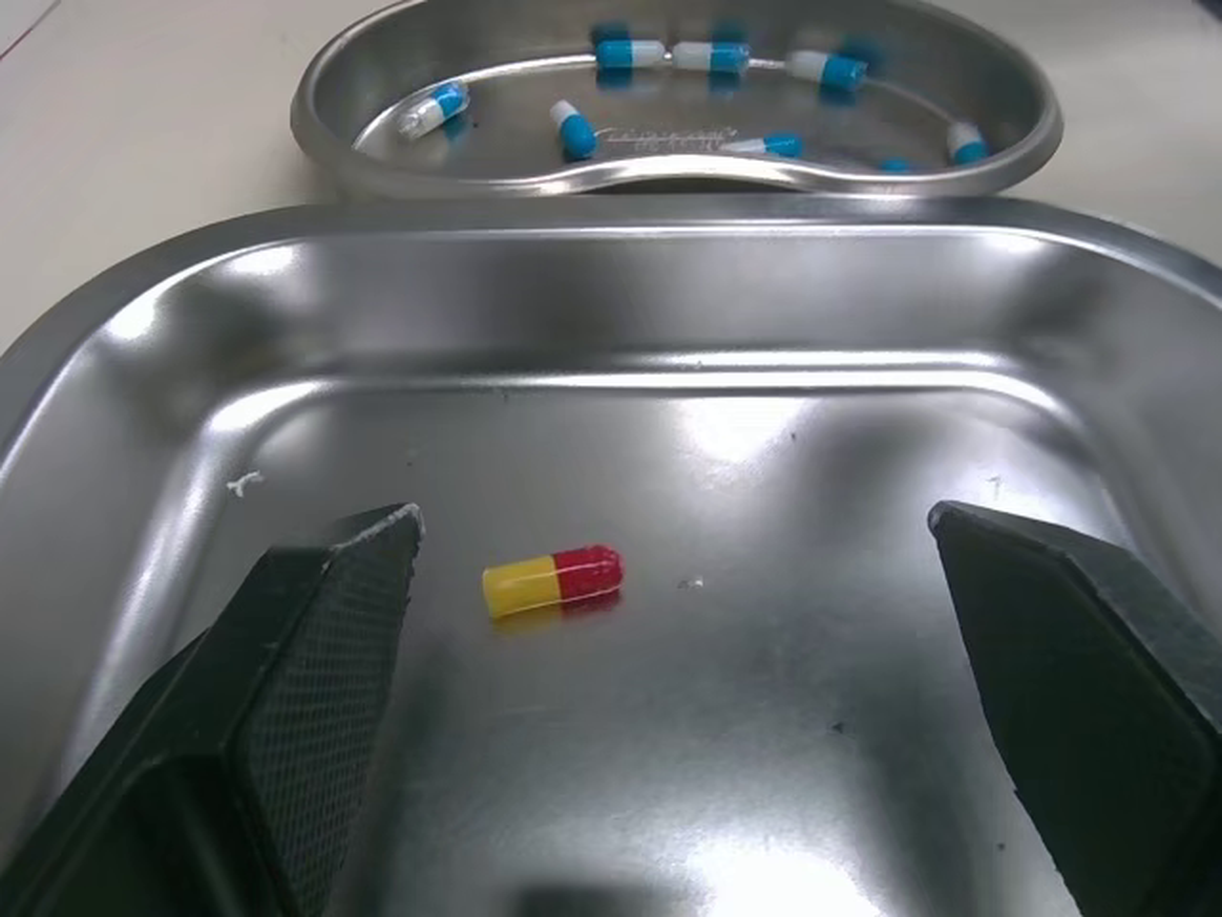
<question>So how long's the red-yellow capsule @ (566,577)? Roughly is fine.</question>
<answer>21 mm</answer>
